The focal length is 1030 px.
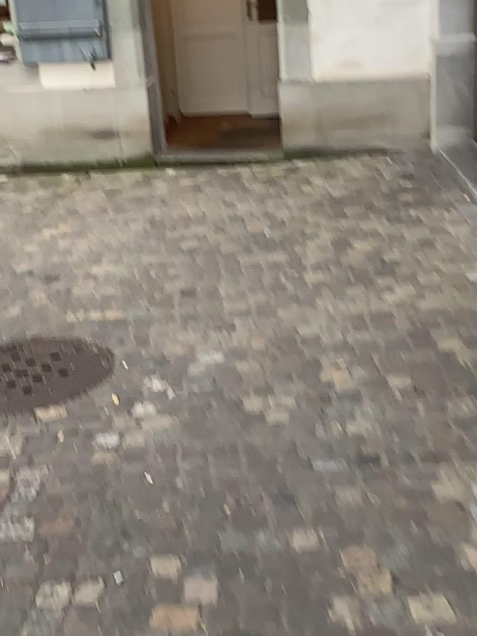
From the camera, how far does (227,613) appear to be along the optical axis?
2.47 meters

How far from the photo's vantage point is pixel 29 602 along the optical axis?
257 cm

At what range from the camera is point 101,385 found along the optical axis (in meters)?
3.73

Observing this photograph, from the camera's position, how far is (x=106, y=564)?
106 inches

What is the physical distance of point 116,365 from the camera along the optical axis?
12.7ft

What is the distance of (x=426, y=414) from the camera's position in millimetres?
3300

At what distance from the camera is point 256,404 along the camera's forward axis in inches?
137

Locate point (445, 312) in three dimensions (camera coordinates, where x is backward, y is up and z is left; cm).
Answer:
(-405, 3, -80)

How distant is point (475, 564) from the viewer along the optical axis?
2547 millimetres

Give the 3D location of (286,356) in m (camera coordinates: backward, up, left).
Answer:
(-3.82, -0.14, -0.17)

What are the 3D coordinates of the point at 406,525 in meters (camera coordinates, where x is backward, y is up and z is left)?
(-2.74, -0.52, -0.42)

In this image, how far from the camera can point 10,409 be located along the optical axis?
363cm
